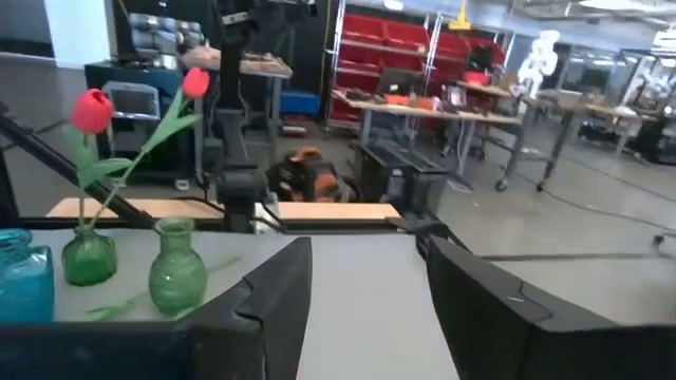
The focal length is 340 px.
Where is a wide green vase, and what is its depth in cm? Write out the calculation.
Pixel: (176, 281)
Opposite edges: (177, 217), (177, 312)
Apparent size = 312 − 217 = 95 px
True size ≈ 12.7 cm
Depth = focal length × true size ÷ apparent size = 340 × 12.7 ÷ 95 = 45.5 cm
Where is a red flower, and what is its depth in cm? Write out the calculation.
Pixel: (92, 110)
Opposite edges: (84, 132), (101, 90)
Apparent size = √((101 − 84)² + (132 − 90)²) = 45 px
True size ≈ 4.4 cm
Depth = focal length × true size ÷ apparent size = 340 × 4.4 ÷ 45 = 33.2 cm
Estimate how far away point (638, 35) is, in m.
4.37
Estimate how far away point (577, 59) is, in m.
4.45
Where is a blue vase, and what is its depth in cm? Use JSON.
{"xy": [26, 268], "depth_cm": 38.2}
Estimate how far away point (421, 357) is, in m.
0.46
